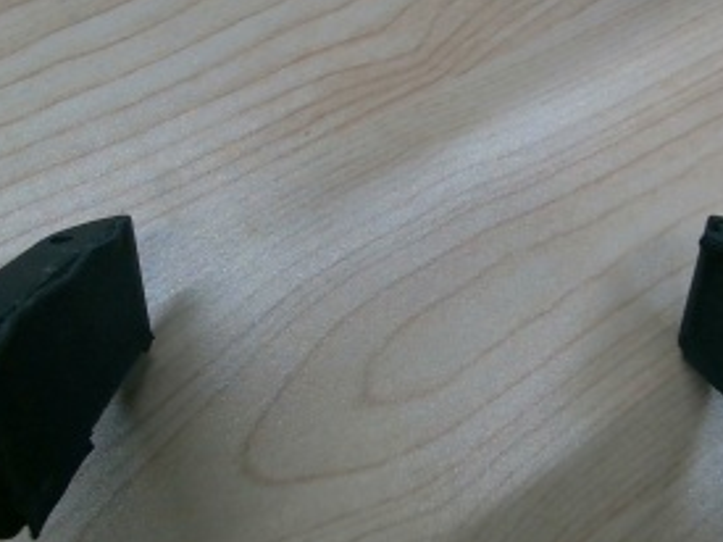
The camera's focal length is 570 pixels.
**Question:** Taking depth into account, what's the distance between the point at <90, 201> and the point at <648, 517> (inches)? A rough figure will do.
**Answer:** Around 4 inches.

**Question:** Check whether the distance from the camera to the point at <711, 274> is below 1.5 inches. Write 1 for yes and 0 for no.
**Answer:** 0

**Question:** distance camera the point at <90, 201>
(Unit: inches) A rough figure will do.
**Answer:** 4 inches or so.

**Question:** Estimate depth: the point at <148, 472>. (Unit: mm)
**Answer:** 90 millimeters from the camera.

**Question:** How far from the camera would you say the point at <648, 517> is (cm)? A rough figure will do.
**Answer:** It's roughly 9 centimeters from the lens.

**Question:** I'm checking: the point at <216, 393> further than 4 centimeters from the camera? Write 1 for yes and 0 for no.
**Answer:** 1

